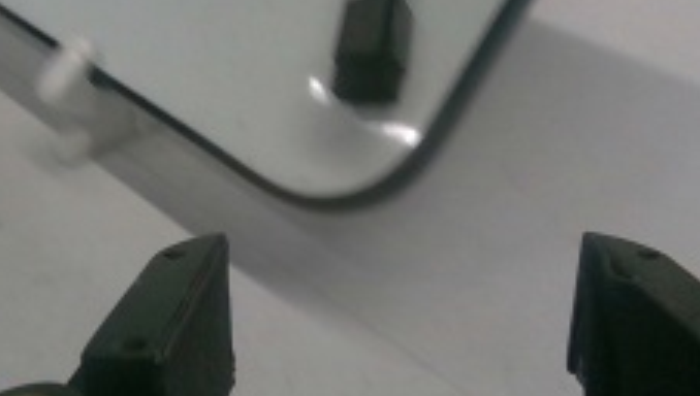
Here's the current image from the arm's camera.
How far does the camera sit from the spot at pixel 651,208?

Approx. 8.9 inches

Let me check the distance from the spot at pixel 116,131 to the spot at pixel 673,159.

Approx. 7.8 inches

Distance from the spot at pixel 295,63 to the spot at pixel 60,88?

Approx. 3.0 inches

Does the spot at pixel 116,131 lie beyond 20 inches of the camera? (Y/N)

N

